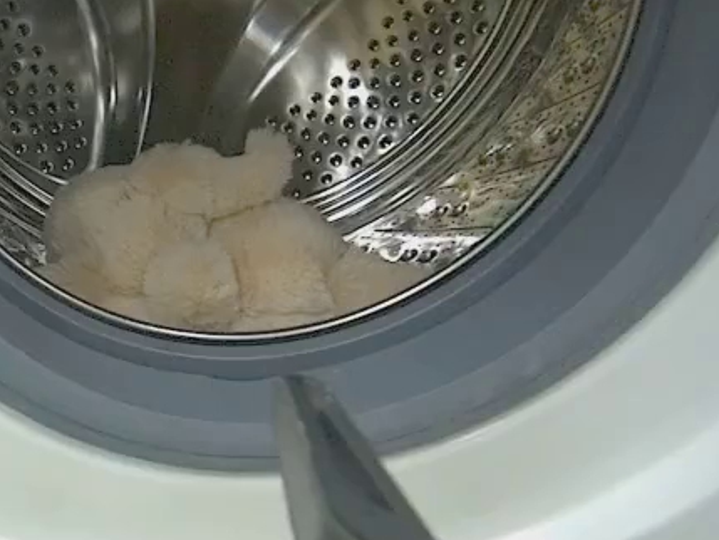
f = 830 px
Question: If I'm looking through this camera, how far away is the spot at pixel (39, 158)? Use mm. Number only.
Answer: 565

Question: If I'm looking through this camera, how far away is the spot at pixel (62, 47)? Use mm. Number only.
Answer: 573

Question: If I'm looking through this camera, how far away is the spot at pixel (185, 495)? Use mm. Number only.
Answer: 359

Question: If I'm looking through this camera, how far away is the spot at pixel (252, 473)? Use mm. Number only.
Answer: 360

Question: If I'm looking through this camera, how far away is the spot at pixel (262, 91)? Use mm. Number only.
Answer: 633

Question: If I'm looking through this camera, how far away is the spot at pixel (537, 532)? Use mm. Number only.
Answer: 398

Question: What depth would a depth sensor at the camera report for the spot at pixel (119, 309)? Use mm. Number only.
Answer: 466

